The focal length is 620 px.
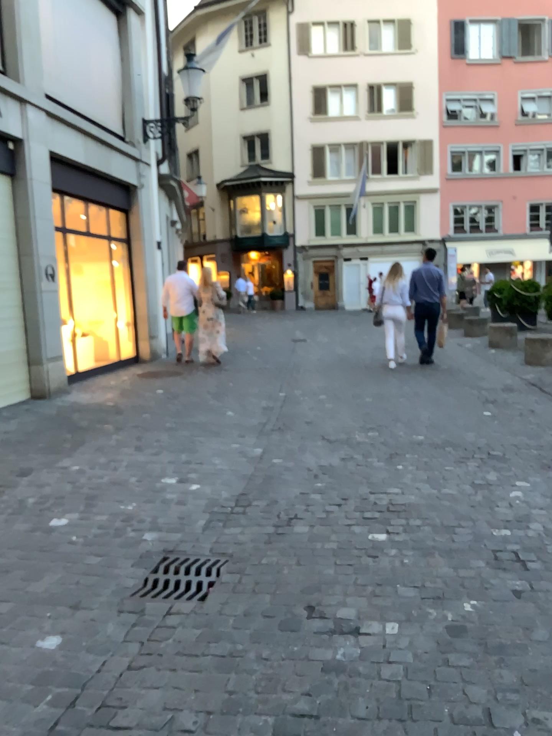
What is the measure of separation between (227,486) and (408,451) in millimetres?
1478

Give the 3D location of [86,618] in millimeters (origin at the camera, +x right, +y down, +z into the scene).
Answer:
(-796, 1090, 2611)

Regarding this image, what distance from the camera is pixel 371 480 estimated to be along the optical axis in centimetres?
422

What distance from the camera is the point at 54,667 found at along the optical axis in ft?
7.46

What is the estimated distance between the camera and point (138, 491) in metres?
4.18

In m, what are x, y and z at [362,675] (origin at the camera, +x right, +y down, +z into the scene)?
(0.30, 1.08, 2.12)

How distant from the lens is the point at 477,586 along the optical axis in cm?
269

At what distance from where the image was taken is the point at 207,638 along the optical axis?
2422 mm

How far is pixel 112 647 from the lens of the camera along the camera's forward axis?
240 cm

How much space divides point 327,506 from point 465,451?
149 centimetres

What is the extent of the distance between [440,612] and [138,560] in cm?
152

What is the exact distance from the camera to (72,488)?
4219mm

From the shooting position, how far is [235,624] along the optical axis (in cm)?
252

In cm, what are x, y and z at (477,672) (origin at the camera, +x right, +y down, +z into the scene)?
(69, 107, 211)

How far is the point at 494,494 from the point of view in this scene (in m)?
3.79

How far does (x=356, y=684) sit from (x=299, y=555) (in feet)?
3.54
